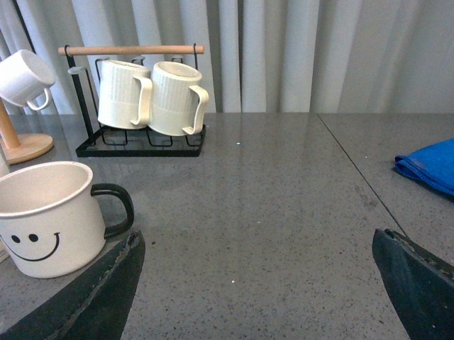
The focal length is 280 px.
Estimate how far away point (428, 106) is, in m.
0.727
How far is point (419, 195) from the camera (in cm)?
39.8
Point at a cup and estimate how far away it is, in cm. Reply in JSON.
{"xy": [49, 215], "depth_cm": 23.8}
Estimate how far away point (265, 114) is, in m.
0.705
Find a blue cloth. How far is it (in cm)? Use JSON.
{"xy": [428, 163], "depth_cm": 43.0}
